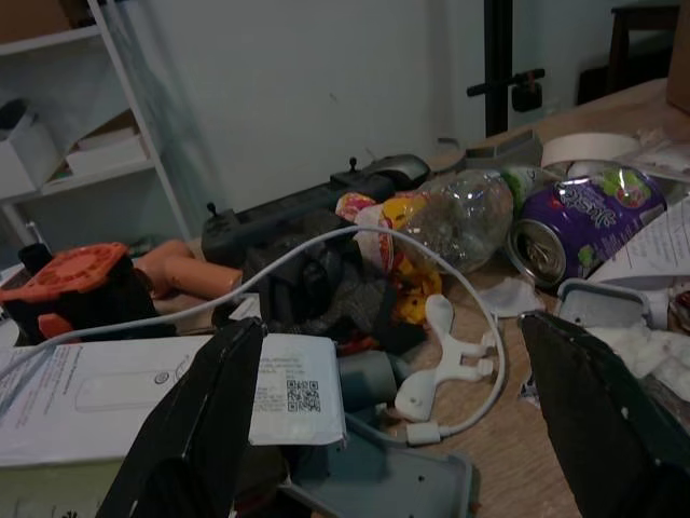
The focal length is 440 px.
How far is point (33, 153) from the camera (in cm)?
102.5
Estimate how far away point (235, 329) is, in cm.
9.7
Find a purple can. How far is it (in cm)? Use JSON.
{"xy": [574, 223], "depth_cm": 27.6}
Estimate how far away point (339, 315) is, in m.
0.252
